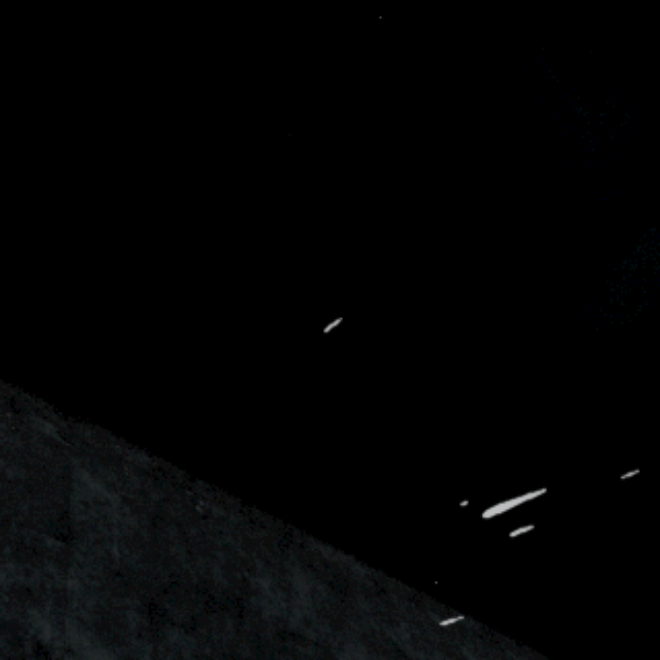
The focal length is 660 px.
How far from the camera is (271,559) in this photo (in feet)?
18.8

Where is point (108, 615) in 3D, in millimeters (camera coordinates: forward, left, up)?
(3729, 1376, -1781)

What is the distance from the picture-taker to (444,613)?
769 centimetres

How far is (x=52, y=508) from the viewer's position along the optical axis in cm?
416

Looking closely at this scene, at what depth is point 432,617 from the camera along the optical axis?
7323mm

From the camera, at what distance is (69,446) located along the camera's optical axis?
4882 millimetres

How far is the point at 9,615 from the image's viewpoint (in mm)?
3209

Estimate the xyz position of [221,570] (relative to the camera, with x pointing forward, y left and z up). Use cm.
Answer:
(502, 88, -197)

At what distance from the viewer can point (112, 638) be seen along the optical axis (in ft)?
11.8

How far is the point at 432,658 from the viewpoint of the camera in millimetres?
6478

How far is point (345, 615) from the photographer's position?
589cm

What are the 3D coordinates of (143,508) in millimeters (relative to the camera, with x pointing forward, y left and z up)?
(4929, 1477, -1428)
